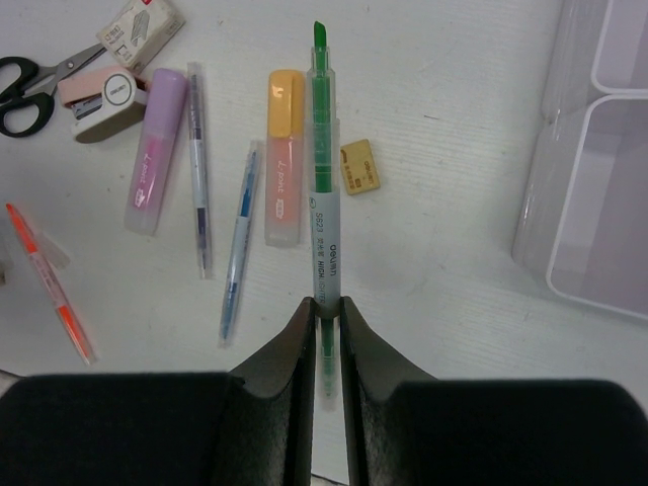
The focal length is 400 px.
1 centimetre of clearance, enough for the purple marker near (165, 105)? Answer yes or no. No
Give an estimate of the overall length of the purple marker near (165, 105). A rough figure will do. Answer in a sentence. At full length, the purple marker near (165, 105) measures close to 11 centimetres.
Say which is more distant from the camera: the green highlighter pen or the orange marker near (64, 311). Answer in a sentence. Checking the green highlighter pen against the orange marker near (64, 311), the farther from the camera turns out to be the orange marker.
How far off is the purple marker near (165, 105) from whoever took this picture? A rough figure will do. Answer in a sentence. The estimated depth of the purple marker near (165, 105) from the camera is 27 centimetres.
